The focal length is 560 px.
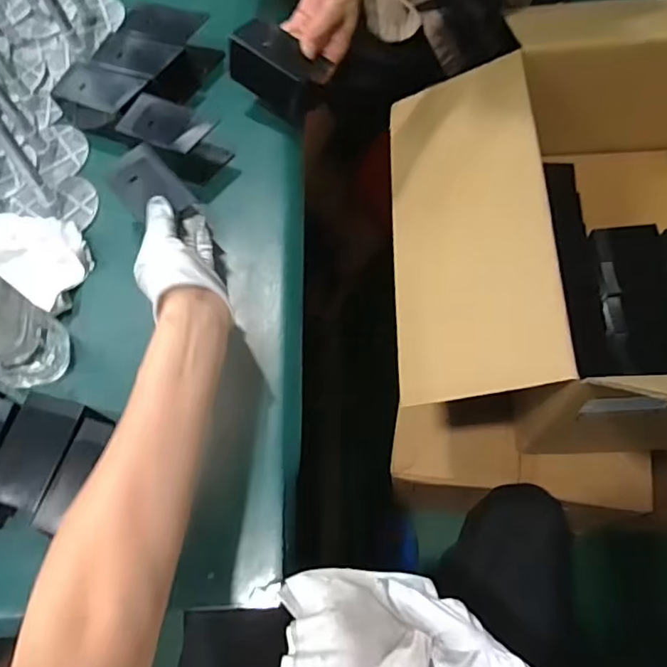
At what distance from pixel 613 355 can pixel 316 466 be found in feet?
1.97

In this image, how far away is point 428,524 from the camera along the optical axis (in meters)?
1.15

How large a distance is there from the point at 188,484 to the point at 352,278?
0.81 metres

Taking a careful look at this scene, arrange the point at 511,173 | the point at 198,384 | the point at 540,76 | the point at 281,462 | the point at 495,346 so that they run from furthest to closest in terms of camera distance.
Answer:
the point at 540,76, the point at 511,173, the point at 495,346, the point at 281,462, the point at 198,384

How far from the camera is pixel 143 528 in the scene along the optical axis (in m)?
0.38

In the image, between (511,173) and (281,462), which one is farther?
(511,173)

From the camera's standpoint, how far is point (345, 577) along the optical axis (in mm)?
461

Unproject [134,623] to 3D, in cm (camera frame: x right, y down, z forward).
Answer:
(-11.8, 17.5, 34.1)

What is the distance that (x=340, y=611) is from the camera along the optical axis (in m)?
0.43

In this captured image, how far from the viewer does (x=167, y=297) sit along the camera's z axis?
0.47 meters

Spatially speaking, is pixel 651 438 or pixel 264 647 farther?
pixel 651 438

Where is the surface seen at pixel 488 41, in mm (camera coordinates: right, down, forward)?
(262, -486, 934)

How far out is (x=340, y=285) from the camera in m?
1.17

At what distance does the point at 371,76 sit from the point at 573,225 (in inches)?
17.82

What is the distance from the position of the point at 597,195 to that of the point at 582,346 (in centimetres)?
27.3

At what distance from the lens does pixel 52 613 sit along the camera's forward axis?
33.5 centimetres

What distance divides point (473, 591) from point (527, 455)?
0.914 ft

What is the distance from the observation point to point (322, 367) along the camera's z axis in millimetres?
1154

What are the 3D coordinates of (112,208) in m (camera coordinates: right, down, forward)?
(-0.250, -0.142, 0.666)

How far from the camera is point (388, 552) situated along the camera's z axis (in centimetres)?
109.0

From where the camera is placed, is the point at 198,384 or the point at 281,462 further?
the point at 281,462

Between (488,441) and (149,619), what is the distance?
630 mm

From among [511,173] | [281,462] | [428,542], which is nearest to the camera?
[281,462]
